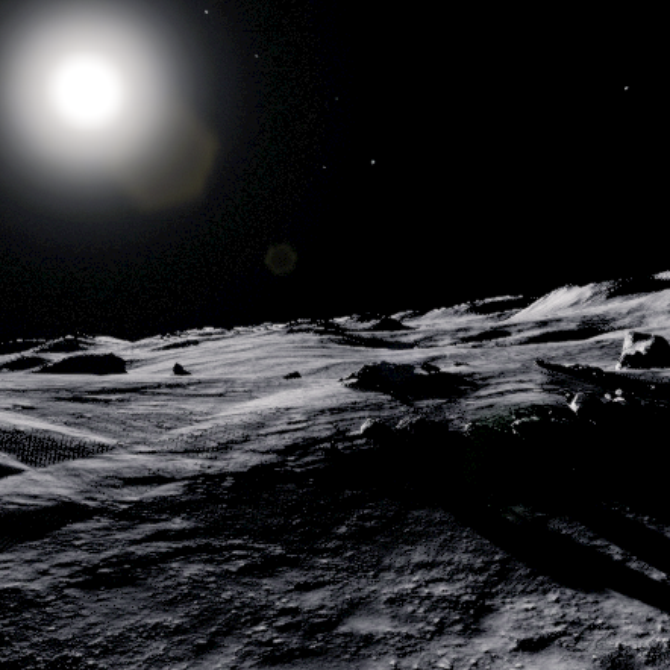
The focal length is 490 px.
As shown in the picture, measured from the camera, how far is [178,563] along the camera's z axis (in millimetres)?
10567

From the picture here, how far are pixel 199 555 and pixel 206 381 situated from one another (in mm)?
23300

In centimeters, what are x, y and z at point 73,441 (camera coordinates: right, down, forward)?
(-957, 393, 1798)

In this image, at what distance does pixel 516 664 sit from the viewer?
772cm

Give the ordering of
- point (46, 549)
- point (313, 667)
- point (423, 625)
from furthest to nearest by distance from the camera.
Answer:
point (46, 549) > point (423, 625) > point (313, 667)

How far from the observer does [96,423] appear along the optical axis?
21.0m

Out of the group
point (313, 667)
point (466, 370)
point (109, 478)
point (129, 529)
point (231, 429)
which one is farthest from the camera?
point (466, 370)

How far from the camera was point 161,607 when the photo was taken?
9119mm

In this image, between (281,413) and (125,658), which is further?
(281,413)

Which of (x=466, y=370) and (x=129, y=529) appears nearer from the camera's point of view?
(x=129, y=529)

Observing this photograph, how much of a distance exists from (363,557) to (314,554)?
3.60ft

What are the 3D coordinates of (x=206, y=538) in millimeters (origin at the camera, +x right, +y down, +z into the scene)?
(-3021, 4813, 11742)

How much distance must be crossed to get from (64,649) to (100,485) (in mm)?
7192

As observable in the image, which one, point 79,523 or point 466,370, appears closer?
point 79,523

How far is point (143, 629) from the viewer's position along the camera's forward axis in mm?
8519

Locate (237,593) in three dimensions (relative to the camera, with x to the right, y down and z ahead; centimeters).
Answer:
(-188, 497, 964)

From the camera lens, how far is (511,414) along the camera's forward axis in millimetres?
16494

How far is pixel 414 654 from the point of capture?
8011mm

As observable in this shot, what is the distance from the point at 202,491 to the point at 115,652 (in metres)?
6.22

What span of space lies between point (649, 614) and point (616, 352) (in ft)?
247

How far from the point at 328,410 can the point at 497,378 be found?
9.25m

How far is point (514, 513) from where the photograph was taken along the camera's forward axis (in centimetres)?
1218

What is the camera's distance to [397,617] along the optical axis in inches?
351
